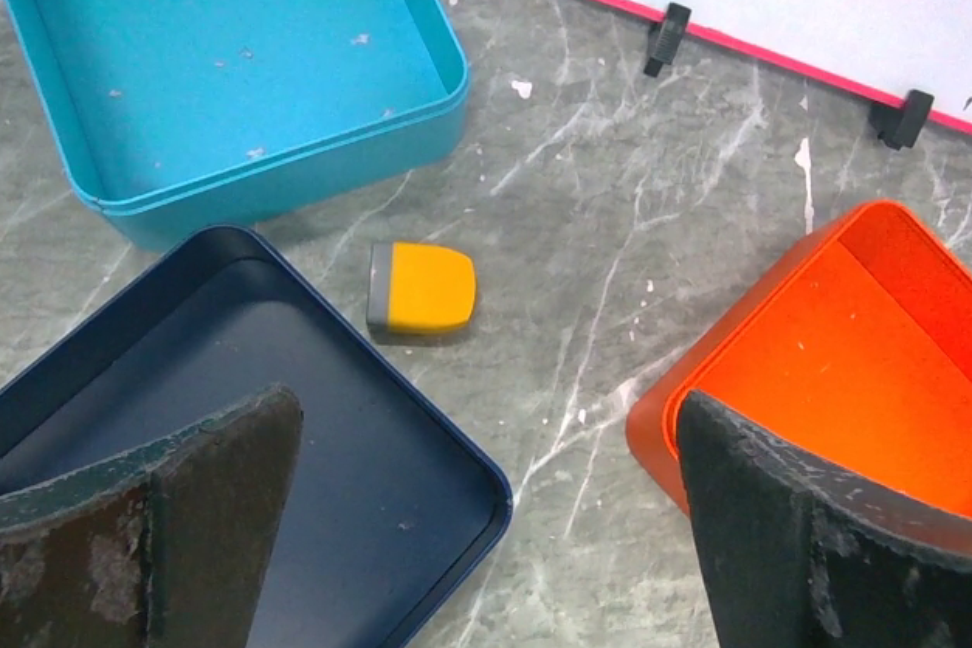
nearest to cam (the small yellow-and-grey block|the orange square plastic tray):
The small yellow-and-grey block
estimated 3D distance, the orange square plastic tray seen at (943, 363) to the small yellow-and-grey block seen at (423, 287):
31 cm
